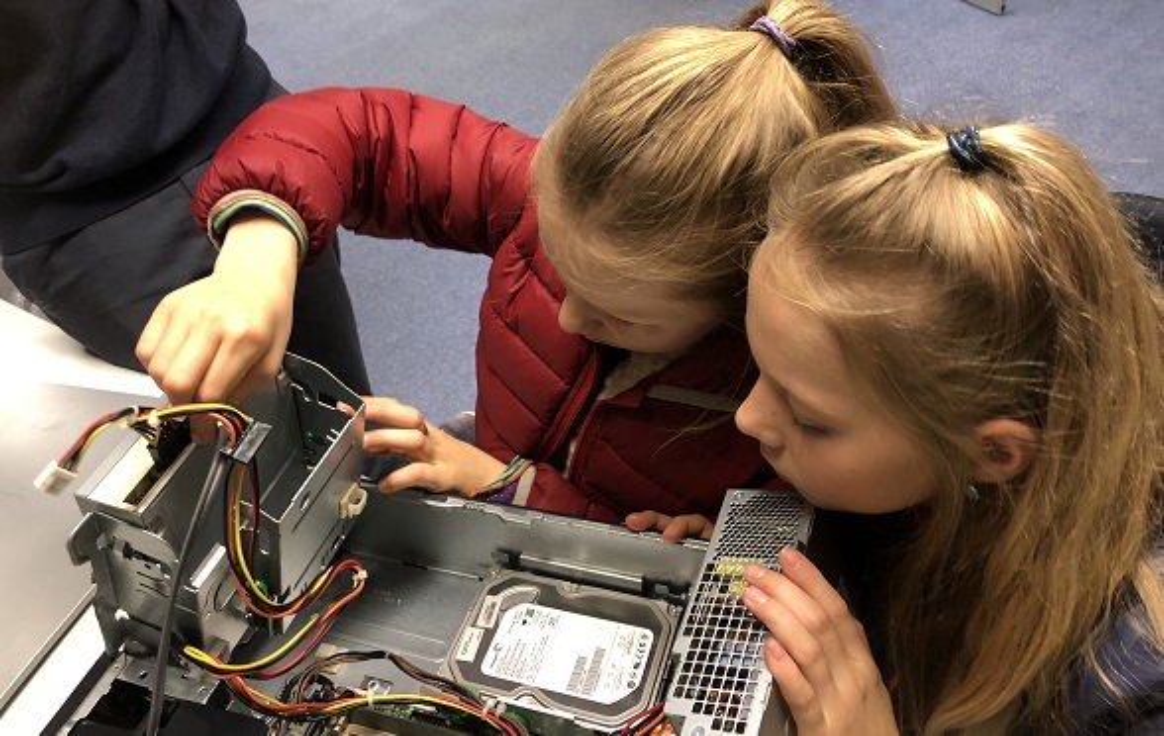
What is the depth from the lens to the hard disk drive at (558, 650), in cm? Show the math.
Edges: (459, 627), (664, 674)
True size parallel to the image plane: about 16.8 cm
Size in the image = sqrt((664 - 459)^2 + (674 - 627)^2) = 210 px
Focal length: about 1110 px
Depth = focal length * true size / size in the image = 1110 * 16.8 / 210 = 88.8 cm
